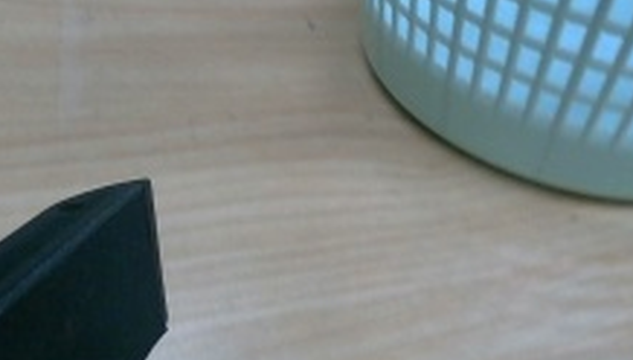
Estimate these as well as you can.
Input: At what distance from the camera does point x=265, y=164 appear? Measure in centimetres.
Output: Around 21.3 centimetres.
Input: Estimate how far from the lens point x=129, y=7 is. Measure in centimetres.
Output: Around 27.9 centimetres.
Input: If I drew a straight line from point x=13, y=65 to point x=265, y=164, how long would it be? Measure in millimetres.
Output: Around 104 millimetres.
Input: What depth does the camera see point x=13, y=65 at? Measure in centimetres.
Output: Around 24.5 centimetres.
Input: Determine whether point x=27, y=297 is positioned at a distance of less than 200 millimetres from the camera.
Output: Yep.
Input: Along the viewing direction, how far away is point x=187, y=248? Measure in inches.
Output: Around 7.3 inches.
